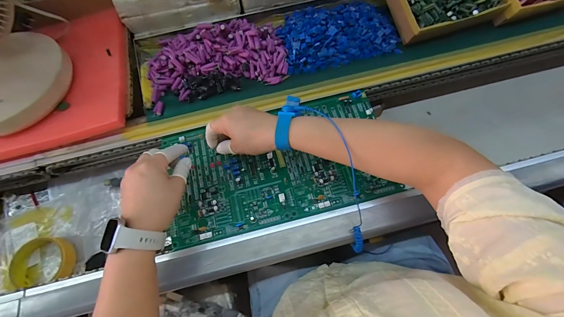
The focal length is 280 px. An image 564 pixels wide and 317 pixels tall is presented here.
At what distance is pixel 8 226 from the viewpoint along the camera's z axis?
50.6 centimetres

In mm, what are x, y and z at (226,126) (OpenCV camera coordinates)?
(-75, -44, 372)

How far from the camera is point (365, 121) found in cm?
35.7

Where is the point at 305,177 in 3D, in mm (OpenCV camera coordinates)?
(37, 29, 432)

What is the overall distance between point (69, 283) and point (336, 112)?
1.564 ft

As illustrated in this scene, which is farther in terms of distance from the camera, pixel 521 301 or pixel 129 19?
pixel 129 19

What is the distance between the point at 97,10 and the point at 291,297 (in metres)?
0.61

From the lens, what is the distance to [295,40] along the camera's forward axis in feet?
1.61

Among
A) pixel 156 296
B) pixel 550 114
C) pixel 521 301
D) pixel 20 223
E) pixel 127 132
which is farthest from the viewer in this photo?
pixel 550 114

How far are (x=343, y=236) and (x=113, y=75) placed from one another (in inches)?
18.16

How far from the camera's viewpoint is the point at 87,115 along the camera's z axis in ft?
1.47

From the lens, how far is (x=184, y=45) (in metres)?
0.48

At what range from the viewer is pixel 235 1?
21.28 inches

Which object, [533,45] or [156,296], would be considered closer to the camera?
[156,296]

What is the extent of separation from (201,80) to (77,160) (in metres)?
0.25

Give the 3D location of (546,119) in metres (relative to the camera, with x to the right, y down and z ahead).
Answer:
(0.539, -0.079, 0.560)

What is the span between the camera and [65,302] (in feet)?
1.21

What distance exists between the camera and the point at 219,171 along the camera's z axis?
44.0 centimetres

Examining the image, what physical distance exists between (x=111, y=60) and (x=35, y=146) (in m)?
0.19

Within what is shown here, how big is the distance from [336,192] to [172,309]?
37.5 centimetres

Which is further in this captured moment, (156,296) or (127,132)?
(127,132)

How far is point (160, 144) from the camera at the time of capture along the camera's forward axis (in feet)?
1.55

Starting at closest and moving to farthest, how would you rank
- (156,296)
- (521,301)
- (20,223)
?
(521,301), (156,296), (20,223)
